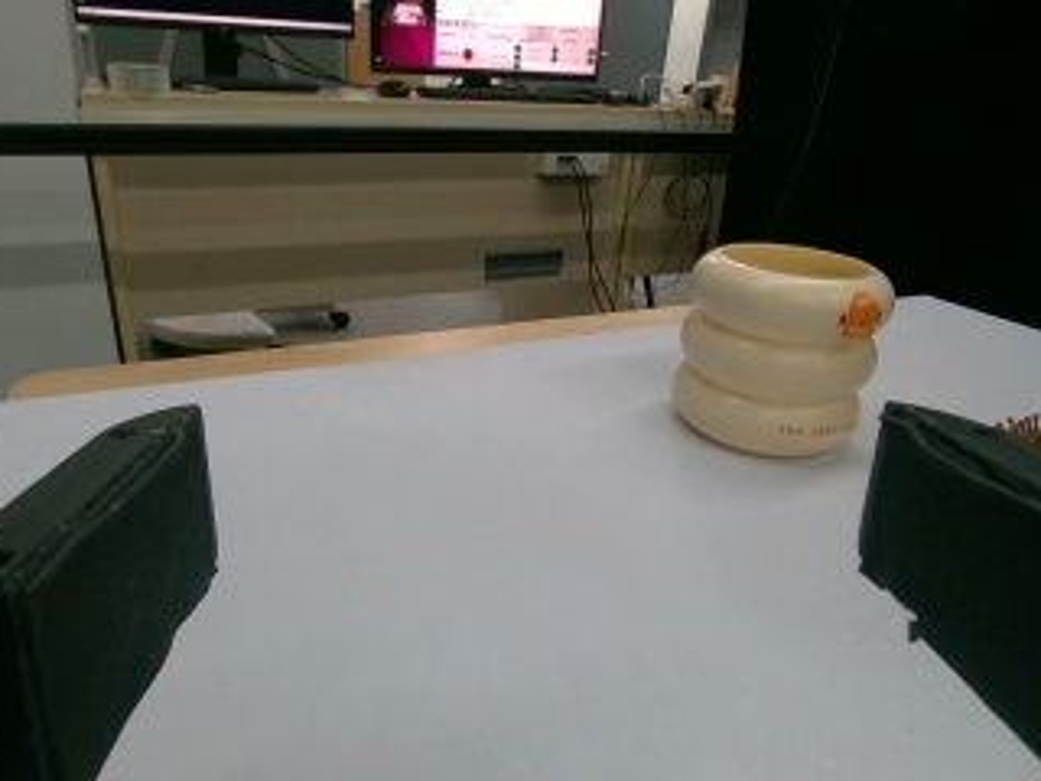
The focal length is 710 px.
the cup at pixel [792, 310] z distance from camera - 34.6 cm
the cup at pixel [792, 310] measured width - 9.8 cm
